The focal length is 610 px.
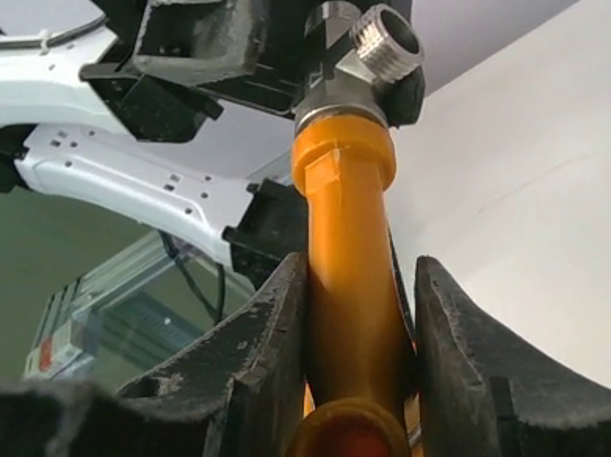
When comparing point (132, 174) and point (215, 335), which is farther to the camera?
point (132, 174)

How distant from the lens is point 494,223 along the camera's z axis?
1.785 ft

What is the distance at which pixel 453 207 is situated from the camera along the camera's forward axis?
0.590 meters

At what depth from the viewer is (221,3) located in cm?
18.5

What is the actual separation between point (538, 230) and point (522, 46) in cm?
27.2

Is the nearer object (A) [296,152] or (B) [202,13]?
(A) [296,152]

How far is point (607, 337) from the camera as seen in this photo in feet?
1.365

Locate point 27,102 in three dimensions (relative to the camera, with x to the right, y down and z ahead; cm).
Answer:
(-19.2, -8.9, 44.3)

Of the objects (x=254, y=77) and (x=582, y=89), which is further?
(x=582, y=89)

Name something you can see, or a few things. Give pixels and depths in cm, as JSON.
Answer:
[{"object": "tap", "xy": [337, 197], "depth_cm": 14.4}]

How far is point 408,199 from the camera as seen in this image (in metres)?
0.640

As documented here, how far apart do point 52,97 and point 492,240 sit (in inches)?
14.44

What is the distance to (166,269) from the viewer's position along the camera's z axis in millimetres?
907

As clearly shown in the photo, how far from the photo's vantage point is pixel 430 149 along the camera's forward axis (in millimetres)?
665

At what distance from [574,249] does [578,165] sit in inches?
3.59

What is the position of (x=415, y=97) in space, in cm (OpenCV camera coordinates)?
(3.3, -3.8, 17.6)

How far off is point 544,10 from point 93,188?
0.577 m

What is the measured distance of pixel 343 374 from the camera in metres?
0.114
